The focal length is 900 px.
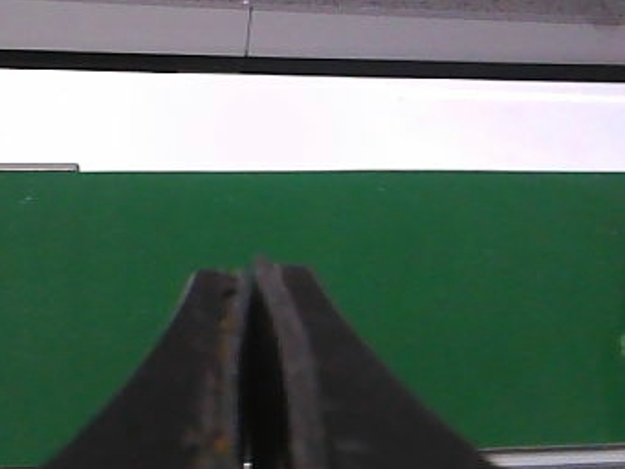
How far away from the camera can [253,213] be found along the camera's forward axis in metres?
0.405

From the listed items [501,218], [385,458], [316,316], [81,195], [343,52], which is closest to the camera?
[385,458]

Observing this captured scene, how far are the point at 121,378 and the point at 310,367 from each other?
0.256 meters

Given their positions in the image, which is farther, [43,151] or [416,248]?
[43,151]

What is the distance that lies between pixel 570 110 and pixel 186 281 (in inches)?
13.76

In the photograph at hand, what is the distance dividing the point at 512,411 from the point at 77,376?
159 mm

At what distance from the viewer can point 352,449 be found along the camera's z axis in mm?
74

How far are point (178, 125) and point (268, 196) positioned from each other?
0.524ft

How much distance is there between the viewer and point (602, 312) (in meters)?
0.390

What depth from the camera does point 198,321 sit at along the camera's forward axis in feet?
0.324

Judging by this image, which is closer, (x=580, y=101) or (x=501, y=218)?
(x=501, y=218)

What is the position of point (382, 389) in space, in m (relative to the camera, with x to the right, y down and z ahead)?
(0.006, 0.014, 0.084)

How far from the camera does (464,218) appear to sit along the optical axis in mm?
421

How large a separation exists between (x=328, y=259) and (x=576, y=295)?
0.104 m

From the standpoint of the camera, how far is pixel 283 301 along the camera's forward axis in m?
0.102

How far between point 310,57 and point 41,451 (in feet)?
1.207

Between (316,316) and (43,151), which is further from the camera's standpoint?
(43,151)

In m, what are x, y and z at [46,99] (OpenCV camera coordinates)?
(-0.167, -0.084, 0.552)

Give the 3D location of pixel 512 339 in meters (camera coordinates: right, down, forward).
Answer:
(0.078, 0.041, 0.372)

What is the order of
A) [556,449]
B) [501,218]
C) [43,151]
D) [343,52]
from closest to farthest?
1. [556,449]
2. [501,218]
3. [43,151]
4. [343,52]

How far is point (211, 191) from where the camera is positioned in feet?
1.348

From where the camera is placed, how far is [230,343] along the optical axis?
94mm

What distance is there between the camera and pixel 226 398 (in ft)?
0.269
